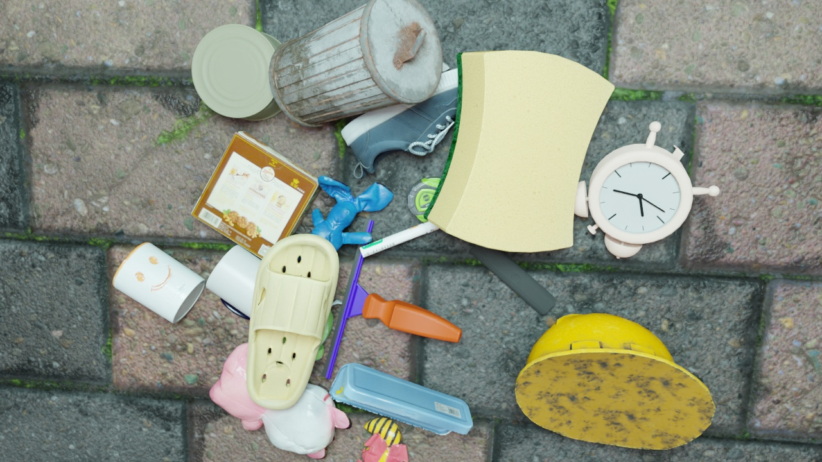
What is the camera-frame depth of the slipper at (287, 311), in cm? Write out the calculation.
Opposite edges: (304, 233), (273, 409)
Real size parallel to the image plane ~ 24.6 cm
Size in the image = sqrt((304 - 273)**2 + (409 - 233)**2) = 179 px
Focal length ~ 590 px
Depth = focal length * real size / size in the image = 590 * 24.6 / 179 = 81.1 cm
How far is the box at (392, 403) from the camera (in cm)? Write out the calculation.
Opposite edges: (334, 378), (473, 424)
Real size parallel to the image plane ~ 21.7 cm
Size in the image = sqrt((473 - 334)**2 + (424 - 378)**2) = 146 px
Depth = focal length * real size / size in the image = 590 * 21.7 / 146 = 87.7 cm
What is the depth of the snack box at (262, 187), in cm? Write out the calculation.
Opposite edges: (214, 170), (298, 222)
Real size parallel to the image plane ~ 14.7 cm
Size in the image = sqrt((298 - 214)**2 + (222 - 170)**2) = 99 px
Depth = focal length * real size / size in the image = 590 * 14.7 / 99 = 87.6 cm
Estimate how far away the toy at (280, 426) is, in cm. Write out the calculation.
Opposite edges: (227, 357), (348, 427)
Real size parallel to the image plane ~ 21.4 cm
Size in the image = sqrt((348 - 227)**2 + (427 - 357)**2) = 140 px
Depth = focal length * real size / size in the image = 590 * 21.4 / 140 = 90.2 cm
